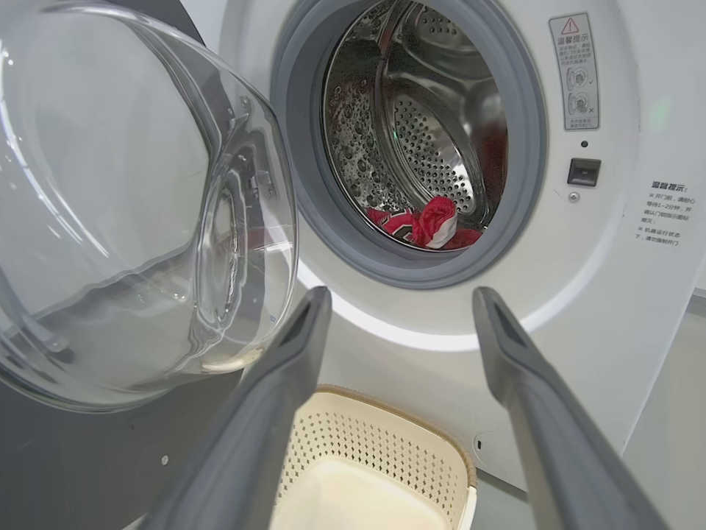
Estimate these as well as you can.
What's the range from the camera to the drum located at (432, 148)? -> The range from the camera to the drum located at (432, 148) is 0.690 m.
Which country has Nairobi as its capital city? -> Nairobi is the capital city of Kenya.
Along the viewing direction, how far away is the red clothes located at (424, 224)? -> In this image, the depth of the red clothes located at (424, 224) is roughly 0.461 m.
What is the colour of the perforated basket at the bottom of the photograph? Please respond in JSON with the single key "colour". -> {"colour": "cream"}
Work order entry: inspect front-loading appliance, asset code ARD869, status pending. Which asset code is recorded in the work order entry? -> ARD869
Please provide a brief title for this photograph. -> Robot gripper facing an open washing machine
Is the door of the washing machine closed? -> No, the door is standing open.
